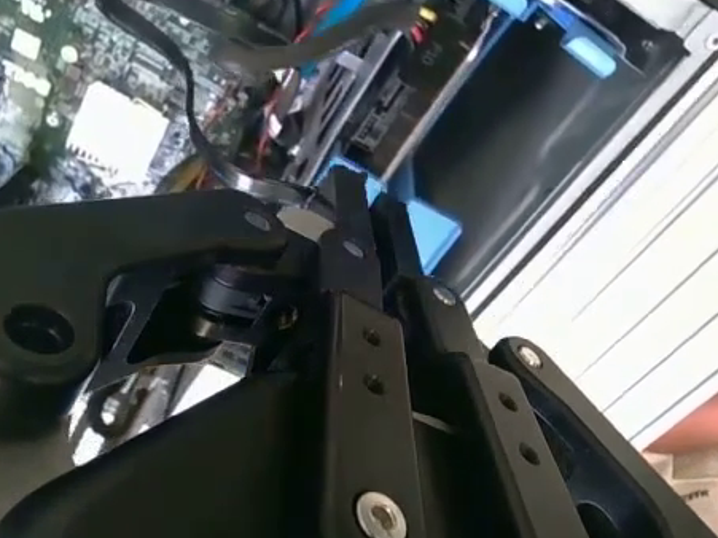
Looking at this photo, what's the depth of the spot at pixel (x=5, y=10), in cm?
30.9 centimeters
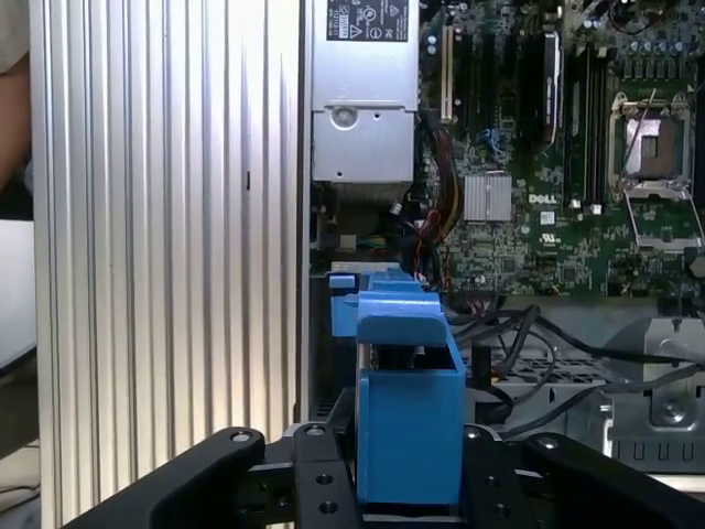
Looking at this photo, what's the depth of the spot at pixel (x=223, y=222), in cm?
43.2 centimeters
